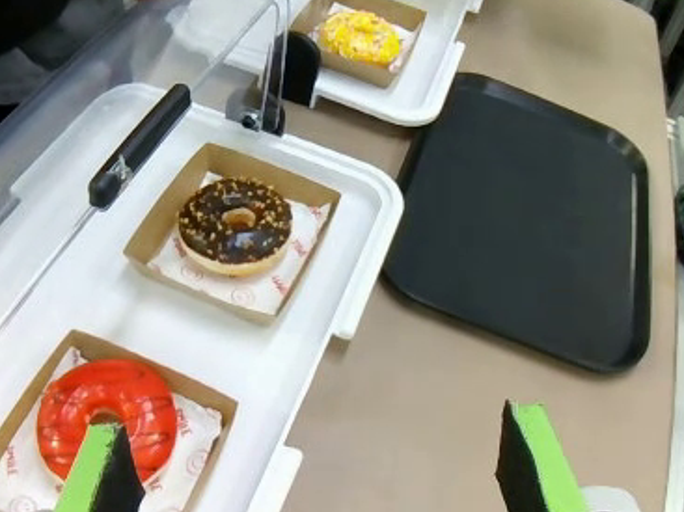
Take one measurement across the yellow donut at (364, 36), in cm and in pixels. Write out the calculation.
Real size ≈ 9.0 cm
Edge pixels: (320, 28), (399, 42)
Size in pixels = √((399 - 320)² + (42 - 28)²) = 80 px
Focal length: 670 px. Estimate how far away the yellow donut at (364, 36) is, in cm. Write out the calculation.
Depth = focal length · real size / size in pixels = 670 · 9.0 / 80 = 75.4 cm
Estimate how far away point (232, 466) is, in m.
0.434
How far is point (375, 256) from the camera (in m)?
0.538
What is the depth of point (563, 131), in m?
0.716
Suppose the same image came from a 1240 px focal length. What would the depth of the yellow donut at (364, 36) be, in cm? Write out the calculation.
Depth = focal length · real size / size in pixels = 1240 · 9.0 / 80 = 139.5 cm
